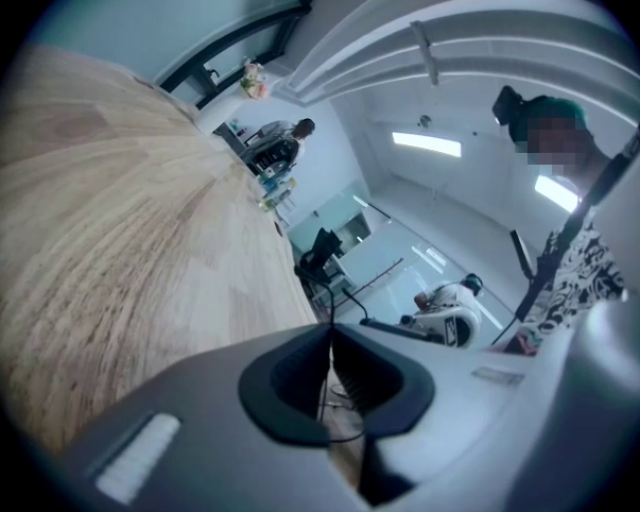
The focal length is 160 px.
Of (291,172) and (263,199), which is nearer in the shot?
(263,199)

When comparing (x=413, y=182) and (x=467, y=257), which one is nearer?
(x=467, y=257)

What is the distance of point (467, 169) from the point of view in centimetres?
191.6

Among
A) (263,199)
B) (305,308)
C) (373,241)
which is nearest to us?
(305,308)

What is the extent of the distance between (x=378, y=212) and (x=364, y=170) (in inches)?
45.69

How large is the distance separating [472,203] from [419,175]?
138.1 centimetres

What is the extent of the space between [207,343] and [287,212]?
3.63 metres

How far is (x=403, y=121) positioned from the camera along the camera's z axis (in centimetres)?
225.8

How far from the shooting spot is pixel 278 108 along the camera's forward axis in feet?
7.08

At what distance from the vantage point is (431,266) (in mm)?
2542

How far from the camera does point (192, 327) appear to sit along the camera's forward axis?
0.358 feet

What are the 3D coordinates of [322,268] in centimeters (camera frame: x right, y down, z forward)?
(3.4, 20.0, 261.4)

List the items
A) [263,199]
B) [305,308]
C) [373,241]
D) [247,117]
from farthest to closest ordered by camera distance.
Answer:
[373,241], [247,117], [263,199], [305,308]

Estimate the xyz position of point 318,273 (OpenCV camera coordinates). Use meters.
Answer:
(-0.017, 0.280, 2.547)

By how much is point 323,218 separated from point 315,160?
1.41 m

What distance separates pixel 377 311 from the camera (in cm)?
266.1

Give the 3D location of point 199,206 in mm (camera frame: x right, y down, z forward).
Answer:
(-199, -78, 221)

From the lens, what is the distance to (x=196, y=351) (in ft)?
0.33

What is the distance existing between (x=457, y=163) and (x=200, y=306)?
3.58 m

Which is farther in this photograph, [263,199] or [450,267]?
[450,267]

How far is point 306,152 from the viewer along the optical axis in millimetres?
2857

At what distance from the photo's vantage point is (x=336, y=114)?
2.55 m

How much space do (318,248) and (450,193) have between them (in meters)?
3.10
